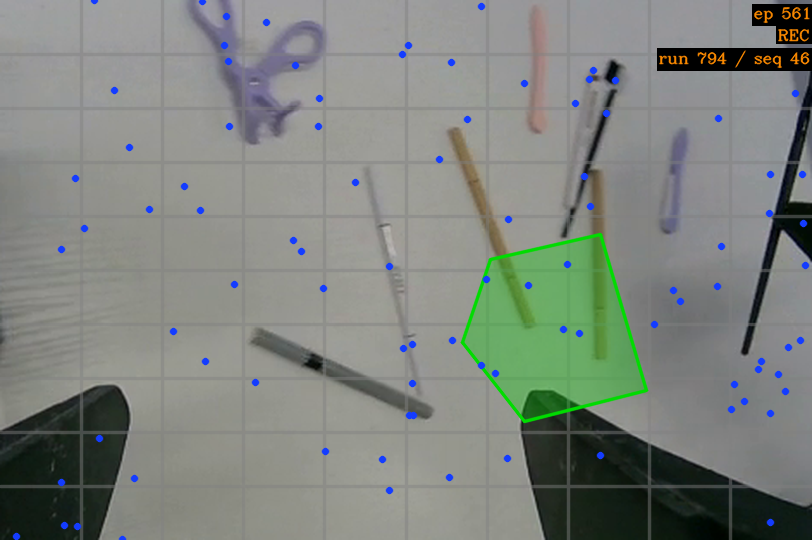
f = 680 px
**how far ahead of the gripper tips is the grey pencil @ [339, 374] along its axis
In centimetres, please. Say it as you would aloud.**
Fifteen centimetres.

